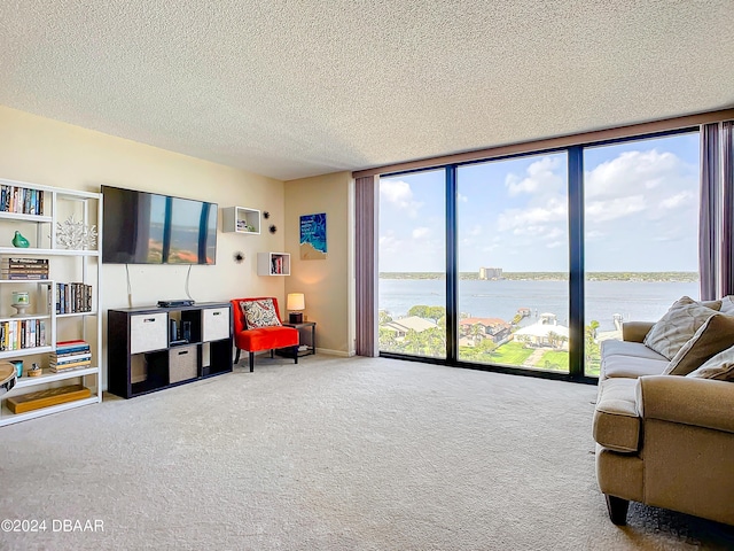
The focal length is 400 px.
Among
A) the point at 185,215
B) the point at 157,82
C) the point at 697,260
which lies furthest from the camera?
the point at 185,215

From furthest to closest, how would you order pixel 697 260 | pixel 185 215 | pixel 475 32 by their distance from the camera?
1. pixel 185 215
2. pixel 697 260
3. pixel 475 32

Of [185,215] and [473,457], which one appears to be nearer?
[473,457]

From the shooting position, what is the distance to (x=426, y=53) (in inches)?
97.2

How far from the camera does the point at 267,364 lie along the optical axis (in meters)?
4.93

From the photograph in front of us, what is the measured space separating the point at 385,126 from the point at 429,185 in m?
1.52

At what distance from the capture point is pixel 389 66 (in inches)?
103

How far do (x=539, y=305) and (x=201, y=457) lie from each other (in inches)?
142

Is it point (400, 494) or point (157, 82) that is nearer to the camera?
point (400, 494)

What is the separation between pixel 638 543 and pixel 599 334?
2.82m

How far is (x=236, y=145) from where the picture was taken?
4.24m

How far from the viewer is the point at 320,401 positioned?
3475mm

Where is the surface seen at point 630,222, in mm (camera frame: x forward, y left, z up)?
(3957, -2602, 527)

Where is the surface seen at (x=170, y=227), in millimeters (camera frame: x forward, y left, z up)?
(4383, 2154, 521)

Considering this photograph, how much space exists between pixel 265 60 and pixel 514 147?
2869mm

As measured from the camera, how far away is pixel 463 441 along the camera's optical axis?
264 cm

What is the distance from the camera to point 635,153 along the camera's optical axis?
12.9 ft

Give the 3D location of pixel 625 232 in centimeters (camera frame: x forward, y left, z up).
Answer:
(398, -257, 43)

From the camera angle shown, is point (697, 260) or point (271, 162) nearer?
point (697, 260)

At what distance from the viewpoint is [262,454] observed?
8.09ft

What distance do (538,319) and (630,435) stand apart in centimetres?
286

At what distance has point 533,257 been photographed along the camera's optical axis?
174 inches

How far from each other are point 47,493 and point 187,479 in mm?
657
